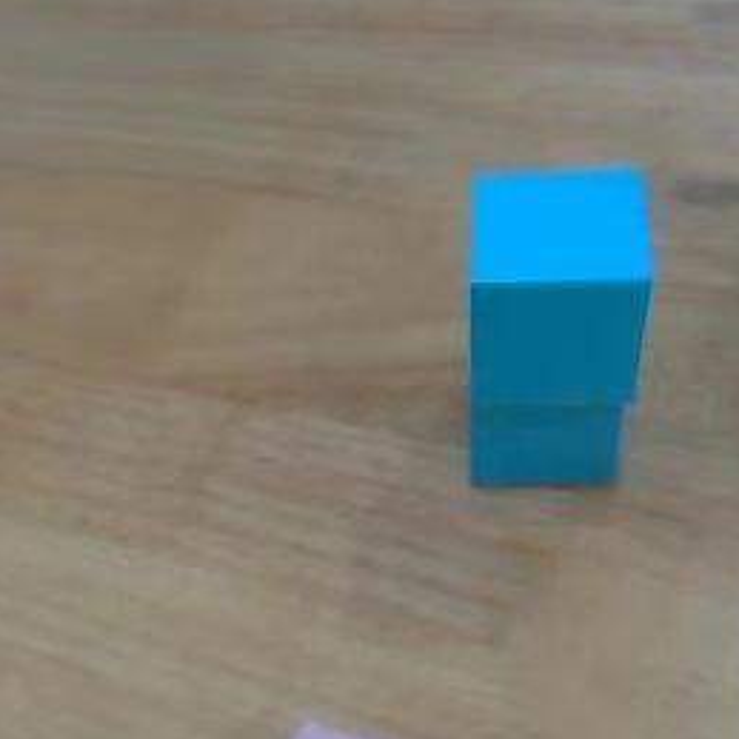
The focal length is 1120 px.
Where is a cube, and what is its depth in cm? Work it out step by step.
Position in the image: (560, 252)
Edge pixels: (560, 172), (560, 403)
Apparent size = 403 - 172 = 231 px
Real size ≈ 4.2 cm
Distance from the camera = focal length · real size / apparent size = 1120 · 4.2 / 231 = 20.4 cm
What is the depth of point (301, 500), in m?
0.244
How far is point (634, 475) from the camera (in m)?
0.233
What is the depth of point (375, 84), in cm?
33.7
